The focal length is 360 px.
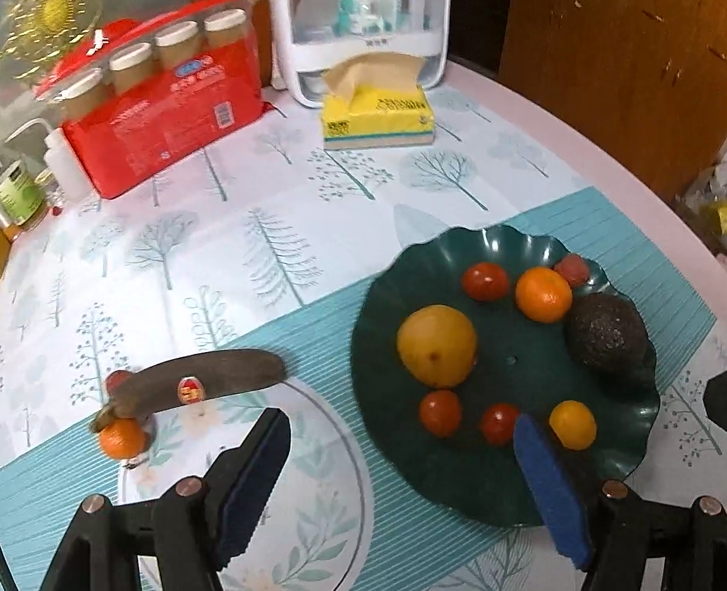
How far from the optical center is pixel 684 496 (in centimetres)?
16.9

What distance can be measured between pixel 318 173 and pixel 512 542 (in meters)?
0.400

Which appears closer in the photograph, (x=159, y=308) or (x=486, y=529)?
(x=486, y=529)

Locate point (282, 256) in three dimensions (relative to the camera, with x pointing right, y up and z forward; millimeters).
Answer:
(-75, 36, 330)

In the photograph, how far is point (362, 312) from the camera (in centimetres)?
26.0

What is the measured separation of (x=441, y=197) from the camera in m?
0.366

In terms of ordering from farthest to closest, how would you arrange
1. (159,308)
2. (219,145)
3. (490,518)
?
1. (219,145)
2. (159,308)
3. (490,518)

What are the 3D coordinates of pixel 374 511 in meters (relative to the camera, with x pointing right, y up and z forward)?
(0.005, -0.137, 0.203)

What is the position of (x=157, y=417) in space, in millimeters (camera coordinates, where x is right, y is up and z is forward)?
(-167, -93, 245)

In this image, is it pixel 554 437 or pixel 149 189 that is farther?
pixel 149 189

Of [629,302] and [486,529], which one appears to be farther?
[629,302]

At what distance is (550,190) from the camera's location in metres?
0.372

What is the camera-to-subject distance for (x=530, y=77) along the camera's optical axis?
5.416 ft

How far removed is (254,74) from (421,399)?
0.484 metres

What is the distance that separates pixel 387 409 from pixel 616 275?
0.265 meters

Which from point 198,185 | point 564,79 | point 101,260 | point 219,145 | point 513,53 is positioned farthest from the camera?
point 513,53

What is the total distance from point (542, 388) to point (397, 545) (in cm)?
15.0

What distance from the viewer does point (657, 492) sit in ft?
0.584

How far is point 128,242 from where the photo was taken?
36.6 cm

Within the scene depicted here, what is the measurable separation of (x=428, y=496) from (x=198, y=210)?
37.1cm

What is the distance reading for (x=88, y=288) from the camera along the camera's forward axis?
33.0 centimetres

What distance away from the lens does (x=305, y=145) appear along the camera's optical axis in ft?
1.443

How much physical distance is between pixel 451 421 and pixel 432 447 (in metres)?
0.021
